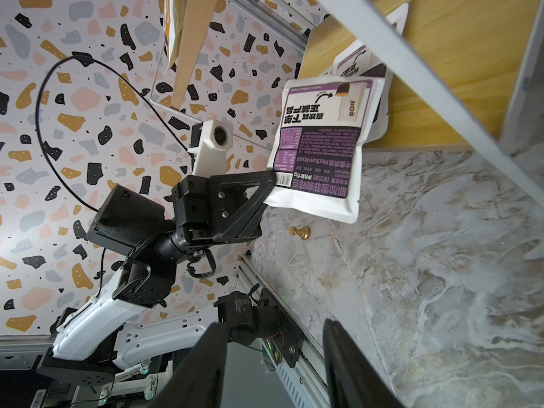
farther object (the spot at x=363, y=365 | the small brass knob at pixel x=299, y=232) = the small brass knob at pixel x=299, y=232
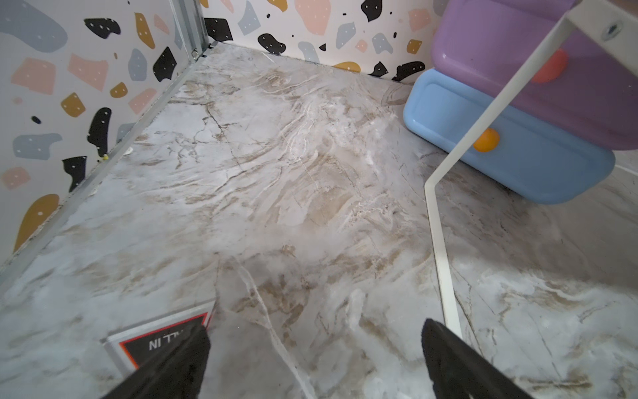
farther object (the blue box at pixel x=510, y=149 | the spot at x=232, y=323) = the blue box at pixel x=510, y=149
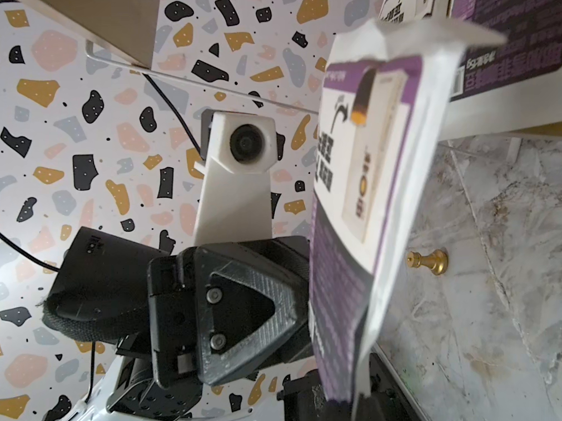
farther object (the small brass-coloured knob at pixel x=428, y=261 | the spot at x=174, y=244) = the spot at x=174, y=244
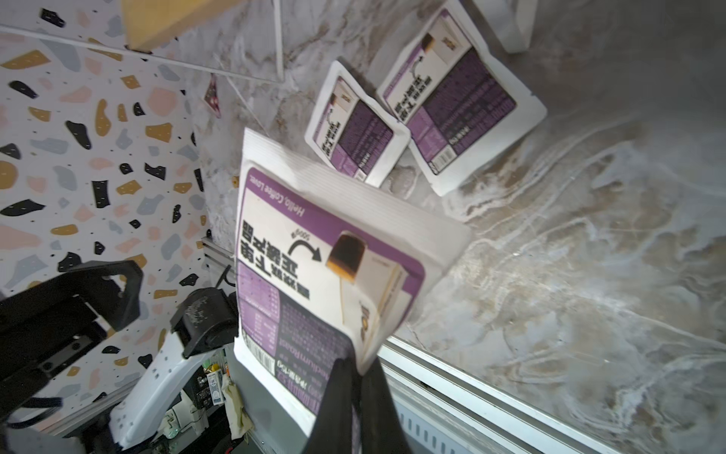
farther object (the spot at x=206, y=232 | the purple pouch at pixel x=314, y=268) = the spot at x=206, y=232
